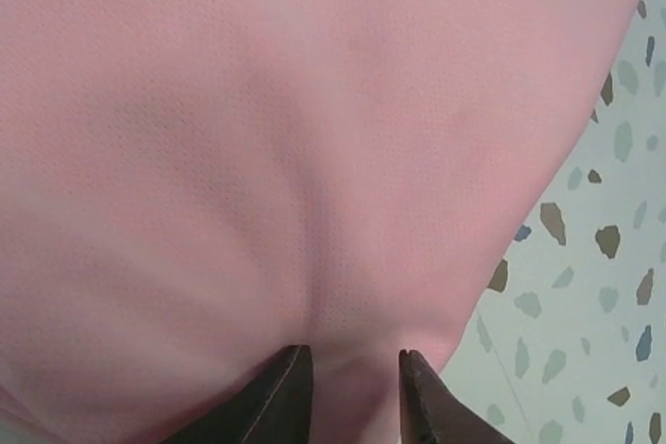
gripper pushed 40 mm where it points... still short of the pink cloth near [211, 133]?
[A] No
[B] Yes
A
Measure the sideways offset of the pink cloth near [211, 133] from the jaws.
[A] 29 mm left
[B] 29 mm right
A
